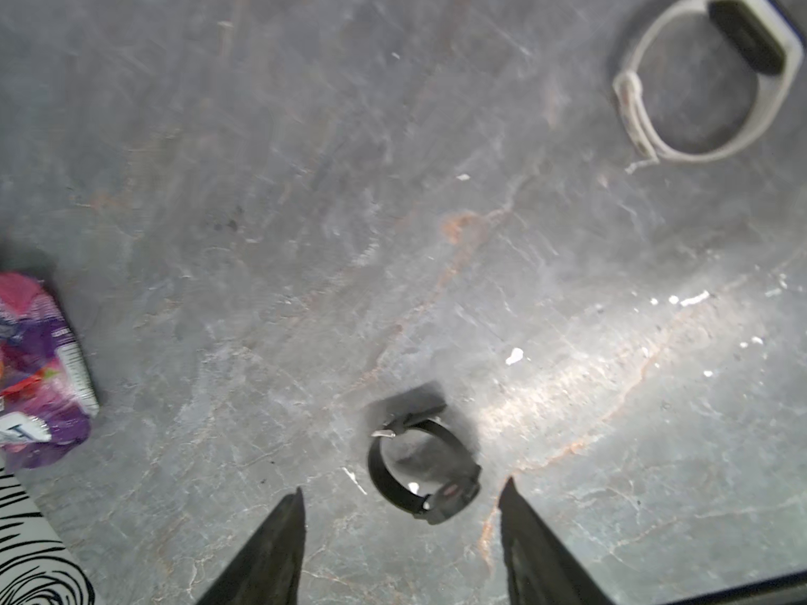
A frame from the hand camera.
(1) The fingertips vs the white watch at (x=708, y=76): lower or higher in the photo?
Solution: lower
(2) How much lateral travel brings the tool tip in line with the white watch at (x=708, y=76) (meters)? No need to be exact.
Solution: 0.15 meters right
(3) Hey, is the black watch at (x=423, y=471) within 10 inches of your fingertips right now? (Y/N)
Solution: Y
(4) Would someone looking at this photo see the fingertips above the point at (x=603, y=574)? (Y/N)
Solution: Y
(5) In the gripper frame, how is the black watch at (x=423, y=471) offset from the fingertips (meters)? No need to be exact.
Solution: 0.02 meters right, 0.12 meters down and 0.11 meters forward
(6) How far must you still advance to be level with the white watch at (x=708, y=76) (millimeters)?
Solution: approx. 138 millimeters
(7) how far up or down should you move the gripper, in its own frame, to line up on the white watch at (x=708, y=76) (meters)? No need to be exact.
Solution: 0.10 meters up
